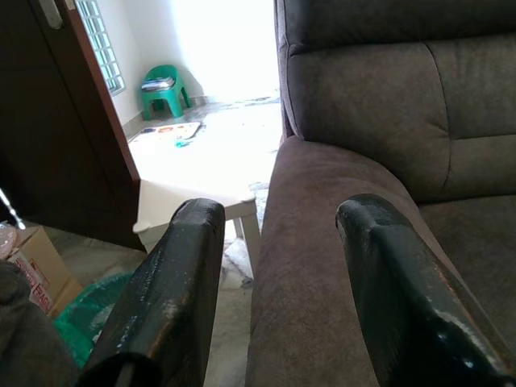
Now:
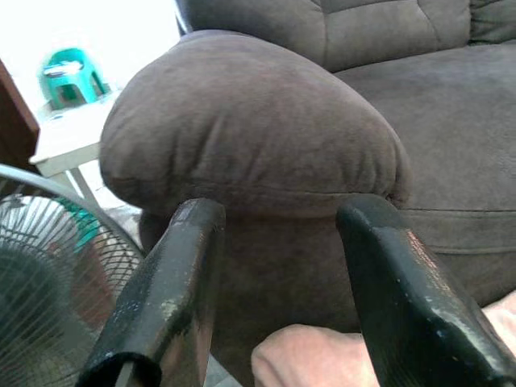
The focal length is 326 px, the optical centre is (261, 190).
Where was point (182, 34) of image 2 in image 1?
[290, 133]
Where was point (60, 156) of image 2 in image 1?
[159, 226]
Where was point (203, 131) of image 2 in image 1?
out of view
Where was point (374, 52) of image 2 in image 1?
[503, 185]
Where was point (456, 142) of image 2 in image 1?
out of view
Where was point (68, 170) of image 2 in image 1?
hidden
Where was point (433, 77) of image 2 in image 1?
out of view
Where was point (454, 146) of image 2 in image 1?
out of view
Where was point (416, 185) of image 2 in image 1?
out of view
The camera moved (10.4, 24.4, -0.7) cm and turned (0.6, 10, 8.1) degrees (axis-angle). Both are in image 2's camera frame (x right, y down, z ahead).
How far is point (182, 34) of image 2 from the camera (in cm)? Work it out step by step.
Match in image 1: (290, 133)
Lens distortion: small
With the camera's turn undone = (290, 133) rotated by (-0.6, -10, -8.1) degrees = (225, 137)
Shift in y = 137 - 34 = 103 px
Pixels from centre = 137 - 190 = -53 px
Depth = (focal length * move down - pixels from centre * move ahead) / shift = (326 * 24.4 - (-53) * (-0.7)) / 103 = (7954.4 - 37.1) / 103 = 7917.3 / 103 = 76.9 cm
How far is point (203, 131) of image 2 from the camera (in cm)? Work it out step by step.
Match in image 1: out of view, so can't triangulate
Estimated depth ~ 21.8 cm
